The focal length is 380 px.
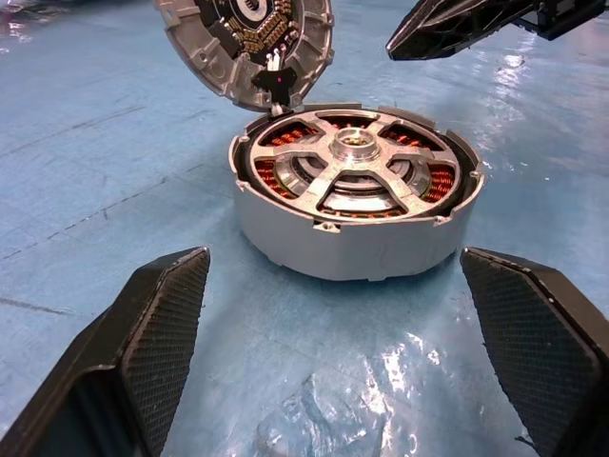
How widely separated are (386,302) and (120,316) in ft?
0.284

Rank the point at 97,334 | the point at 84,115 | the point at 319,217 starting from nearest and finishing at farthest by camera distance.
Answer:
the point at 97,334, the point at 319,217, the point at 84,115

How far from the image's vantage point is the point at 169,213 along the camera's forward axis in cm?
16.1

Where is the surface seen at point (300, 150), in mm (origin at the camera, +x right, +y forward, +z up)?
(-2, 141, 31)

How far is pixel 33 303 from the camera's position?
124 millimetres

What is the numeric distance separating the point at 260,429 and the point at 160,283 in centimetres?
4.9

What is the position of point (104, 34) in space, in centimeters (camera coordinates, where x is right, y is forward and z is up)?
(-20.5, 37.4, 20.2)

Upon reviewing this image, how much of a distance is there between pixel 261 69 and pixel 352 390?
132 millimetres

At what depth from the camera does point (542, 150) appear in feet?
0.697

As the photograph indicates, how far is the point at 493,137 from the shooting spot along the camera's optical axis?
223mm

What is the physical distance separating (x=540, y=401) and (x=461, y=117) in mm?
211

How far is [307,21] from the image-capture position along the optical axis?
176 mm

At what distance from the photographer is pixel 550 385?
66 mm

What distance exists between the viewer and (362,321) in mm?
122

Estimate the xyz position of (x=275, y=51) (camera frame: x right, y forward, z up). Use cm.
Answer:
(-1.4, 16.7, 8.2)

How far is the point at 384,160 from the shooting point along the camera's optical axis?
0.138m

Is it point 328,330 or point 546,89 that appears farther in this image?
point 546,89

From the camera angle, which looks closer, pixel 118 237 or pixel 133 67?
pixel 118 237

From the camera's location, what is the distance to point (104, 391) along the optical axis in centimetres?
5.9

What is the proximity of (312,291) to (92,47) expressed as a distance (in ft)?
1.151

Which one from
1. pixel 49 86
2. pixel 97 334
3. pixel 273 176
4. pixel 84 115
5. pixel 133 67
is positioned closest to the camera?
pixel 97 334

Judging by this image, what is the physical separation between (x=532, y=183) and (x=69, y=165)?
0.235 m

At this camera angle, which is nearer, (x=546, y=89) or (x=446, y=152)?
(x=446, y=152)
